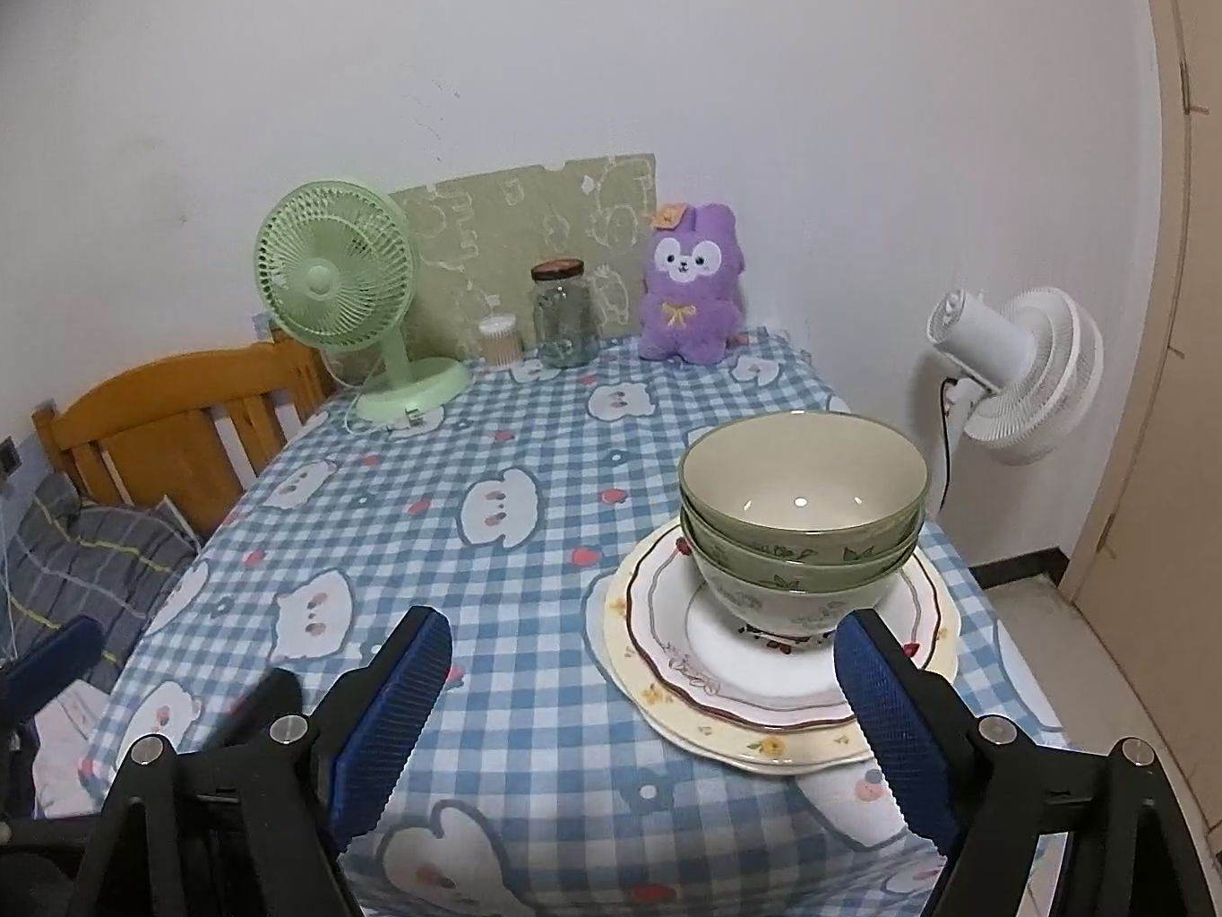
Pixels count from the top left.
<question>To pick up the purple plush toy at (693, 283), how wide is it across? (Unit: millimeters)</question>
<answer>It measures about 126 millimeters.</answer>
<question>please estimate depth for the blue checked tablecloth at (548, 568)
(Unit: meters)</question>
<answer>Estimated at 0.407 meters.</answer>
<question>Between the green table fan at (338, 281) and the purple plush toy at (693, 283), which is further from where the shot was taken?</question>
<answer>The purple plush toy sits farther back.</answer>
